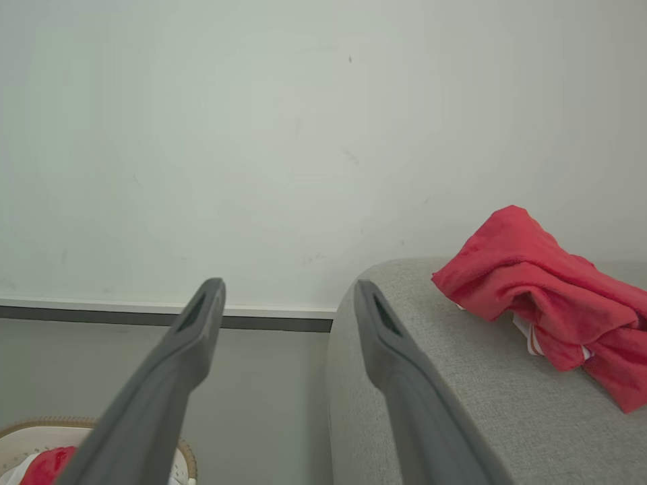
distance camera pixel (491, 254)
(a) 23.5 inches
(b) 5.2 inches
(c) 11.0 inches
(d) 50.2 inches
(c) 11.0 inches
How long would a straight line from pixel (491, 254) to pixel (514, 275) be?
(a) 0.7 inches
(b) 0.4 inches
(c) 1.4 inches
(c) 1.4 inches
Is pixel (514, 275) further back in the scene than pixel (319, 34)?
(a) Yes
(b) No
(b) No
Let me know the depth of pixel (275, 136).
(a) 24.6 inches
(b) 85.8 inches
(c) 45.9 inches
(a) 24.6 inches
